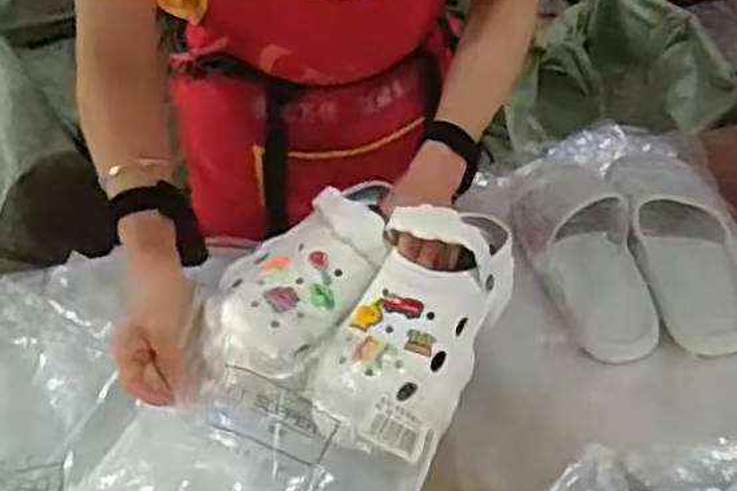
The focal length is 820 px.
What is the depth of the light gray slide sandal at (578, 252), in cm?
88.2
